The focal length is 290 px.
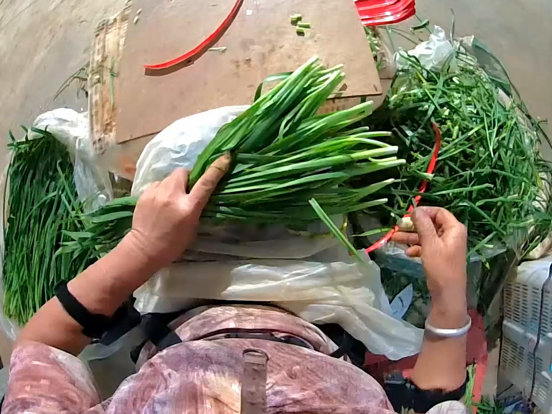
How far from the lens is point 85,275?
27.6cm

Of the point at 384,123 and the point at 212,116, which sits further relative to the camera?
the point at 384,123

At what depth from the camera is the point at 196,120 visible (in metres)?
0.403

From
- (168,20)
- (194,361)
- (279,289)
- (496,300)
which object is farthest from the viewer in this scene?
(496,300)

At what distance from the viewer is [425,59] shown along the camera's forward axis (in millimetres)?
573

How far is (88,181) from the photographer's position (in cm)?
57.7

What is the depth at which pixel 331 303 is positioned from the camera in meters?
0.360

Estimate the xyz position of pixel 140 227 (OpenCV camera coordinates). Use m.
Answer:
(-0.155, 0.023, 0.307)

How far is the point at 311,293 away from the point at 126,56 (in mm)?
550

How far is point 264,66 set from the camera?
17.01 inches

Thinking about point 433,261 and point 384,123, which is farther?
point 384,123

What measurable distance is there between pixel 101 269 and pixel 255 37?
42.3cm

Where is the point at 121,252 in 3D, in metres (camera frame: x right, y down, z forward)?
(-0.173, 0.050, 0.292)

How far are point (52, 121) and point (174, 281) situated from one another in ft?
1.828

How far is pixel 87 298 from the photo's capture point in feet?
0.863

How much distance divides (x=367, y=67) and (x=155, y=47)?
39.0 centimetres

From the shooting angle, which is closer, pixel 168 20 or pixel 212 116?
pixel 212 116

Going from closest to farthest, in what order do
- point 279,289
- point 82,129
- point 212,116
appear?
point 279,289 → point 212,116 → point 82,129

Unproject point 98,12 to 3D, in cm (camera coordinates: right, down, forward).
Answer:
(-85.2, -92.1, 96.1)

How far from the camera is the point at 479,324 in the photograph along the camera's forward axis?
66.7 cm

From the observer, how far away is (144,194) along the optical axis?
0.320m

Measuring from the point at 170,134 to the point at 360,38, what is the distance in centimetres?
34.5

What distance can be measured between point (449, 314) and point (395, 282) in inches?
19.26
